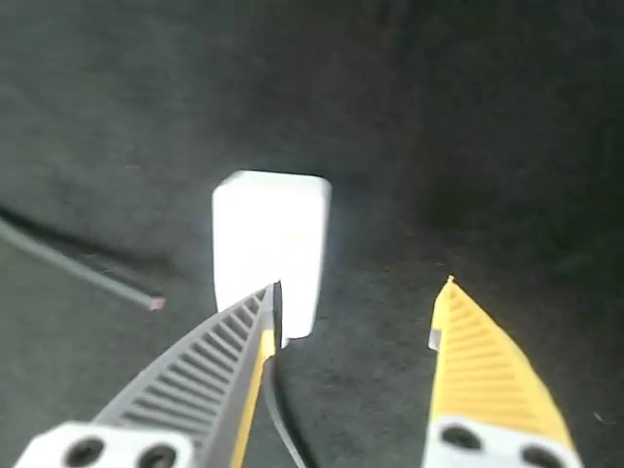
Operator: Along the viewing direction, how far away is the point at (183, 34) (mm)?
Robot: 174
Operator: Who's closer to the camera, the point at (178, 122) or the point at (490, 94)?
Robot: point at (490, 94)
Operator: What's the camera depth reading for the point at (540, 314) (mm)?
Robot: 174
